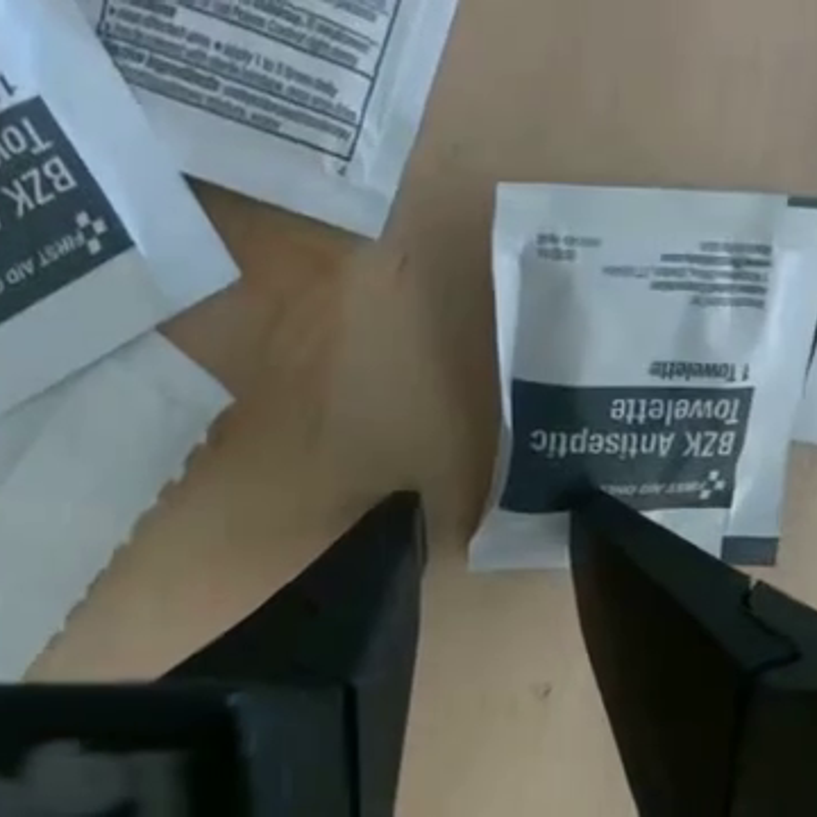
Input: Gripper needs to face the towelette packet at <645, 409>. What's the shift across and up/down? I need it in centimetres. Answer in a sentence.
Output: Relative to where the gripper currently aims, the towelette packet at <645, 409> lies 1.9 cm right and 1.7 cm up.
